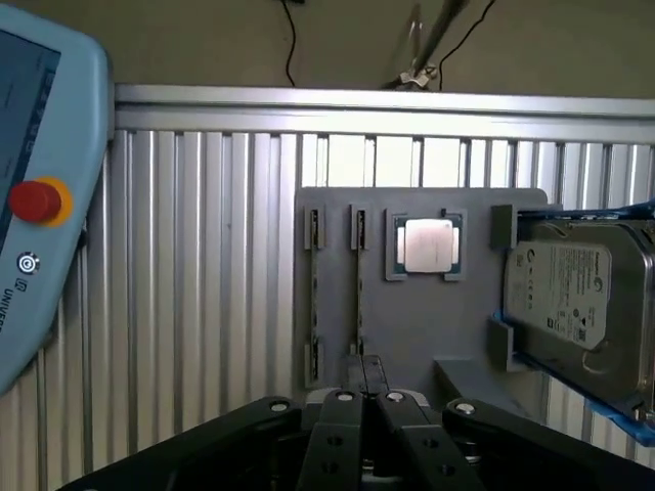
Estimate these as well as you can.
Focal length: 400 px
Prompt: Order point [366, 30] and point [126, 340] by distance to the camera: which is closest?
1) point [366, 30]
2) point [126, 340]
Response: 2)

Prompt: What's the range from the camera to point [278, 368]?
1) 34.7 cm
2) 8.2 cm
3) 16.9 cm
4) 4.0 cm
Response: 1)

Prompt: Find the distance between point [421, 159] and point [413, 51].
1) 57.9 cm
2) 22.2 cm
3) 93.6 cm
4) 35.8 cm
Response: 3)

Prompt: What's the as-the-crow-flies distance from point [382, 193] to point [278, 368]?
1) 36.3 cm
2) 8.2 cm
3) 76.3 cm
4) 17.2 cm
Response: 4)

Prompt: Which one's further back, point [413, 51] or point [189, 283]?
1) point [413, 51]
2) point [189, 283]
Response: 1)

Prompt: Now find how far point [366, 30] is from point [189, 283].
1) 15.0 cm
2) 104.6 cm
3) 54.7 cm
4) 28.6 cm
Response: 2)

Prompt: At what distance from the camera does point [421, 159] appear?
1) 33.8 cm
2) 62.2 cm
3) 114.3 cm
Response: 1)

